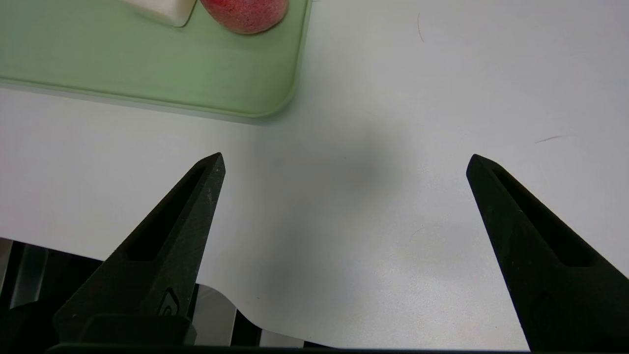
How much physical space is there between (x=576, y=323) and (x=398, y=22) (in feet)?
0.82

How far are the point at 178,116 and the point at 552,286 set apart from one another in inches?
11.08

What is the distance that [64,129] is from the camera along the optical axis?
0.29 m

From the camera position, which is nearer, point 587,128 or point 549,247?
point 549,247

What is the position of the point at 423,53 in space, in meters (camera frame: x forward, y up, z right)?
(0.253, 0.100, 0.085)

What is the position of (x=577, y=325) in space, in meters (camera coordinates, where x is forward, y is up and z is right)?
(0.062, -0.029, 0.051)

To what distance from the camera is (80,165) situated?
28.8 centimetres

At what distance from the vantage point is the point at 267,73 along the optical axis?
0.875 feet

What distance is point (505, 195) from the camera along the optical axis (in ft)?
0.29

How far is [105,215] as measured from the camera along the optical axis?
11.10 inches

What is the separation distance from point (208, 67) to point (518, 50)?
9.86 inches

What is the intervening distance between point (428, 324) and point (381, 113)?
16.6cm

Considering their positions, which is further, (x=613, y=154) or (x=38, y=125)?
(x=38, y=125)

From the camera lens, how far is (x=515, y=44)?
24.4cm

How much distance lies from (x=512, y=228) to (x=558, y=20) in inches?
9.60

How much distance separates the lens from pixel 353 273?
0.25 meters

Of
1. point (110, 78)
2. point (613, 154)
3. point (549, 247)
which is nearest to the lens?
point (549, 247)

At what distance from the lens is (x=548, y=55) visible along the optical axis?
24.0 centimetres

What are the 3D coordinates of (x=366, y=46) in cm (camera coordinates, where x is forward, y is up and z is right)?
(25.9, 10.8, 4.0)

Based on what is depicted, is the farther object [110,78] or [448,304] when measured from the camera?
[110,78]

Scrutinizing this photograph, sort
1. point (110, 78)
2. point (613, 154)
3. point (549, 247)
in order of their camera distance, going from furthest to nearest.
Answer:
point (110, 78)
point (613, 154)
point (549, 247)

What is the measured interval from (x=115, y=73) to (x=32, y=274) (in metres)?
0.30

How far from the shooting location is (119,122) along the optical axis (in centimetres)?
28.5
